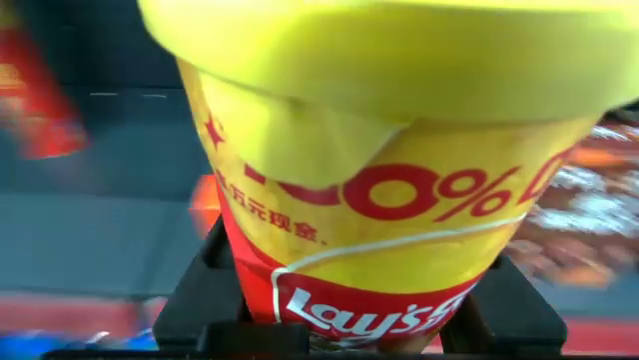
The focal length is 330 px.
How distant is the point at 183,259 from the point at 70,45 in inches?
12.67

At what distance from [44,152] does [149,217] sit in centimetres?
19.4

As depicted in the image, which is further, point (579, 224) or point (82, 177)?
point (82, 177)

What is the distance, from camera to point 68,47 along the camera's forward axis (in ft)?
1.35

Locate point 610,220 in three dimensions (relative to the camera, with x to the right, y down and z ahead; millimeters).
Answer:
(213, 32, 240)

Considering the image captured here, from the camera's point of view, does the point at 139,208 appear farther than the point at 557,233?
Yes

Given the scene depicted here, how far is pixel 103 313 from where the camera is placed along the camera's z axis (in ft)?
0.98

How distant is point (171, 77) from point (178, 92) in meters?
0.02

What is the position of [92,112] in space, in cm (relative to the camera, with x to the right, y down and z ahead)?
(-33.8, -9.5, 47.3)

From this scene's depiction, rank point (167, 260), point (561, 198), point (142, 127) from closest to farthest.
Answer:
point (561, 198)
point (167, 260)
point (142, 127)

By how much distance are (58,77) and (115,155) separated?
0.486ft

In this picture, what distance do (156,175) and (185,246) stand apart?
0.12 m

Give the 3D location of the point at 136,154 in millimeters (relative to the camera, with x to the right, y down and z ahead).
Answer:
(-243, -29, 422)

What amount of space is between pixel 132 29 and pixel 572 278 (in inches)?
21.20

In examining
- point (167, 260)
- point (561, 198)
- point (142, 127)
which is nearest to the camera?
point (561, 198)

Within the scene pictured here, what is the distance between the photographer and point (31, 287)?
302mm

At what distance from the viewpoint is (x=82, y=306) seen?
0.974 feet

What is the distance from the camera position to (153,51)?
40.2 cm

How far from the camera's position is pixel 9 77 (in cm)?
34.9

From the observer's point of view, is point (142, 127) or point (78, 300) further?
point (142, 127)

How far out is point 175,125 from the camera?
18.19 inches

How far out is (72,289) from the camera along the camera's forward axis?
30.1 cm

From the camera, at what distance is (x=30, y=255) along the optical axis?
1.064ft
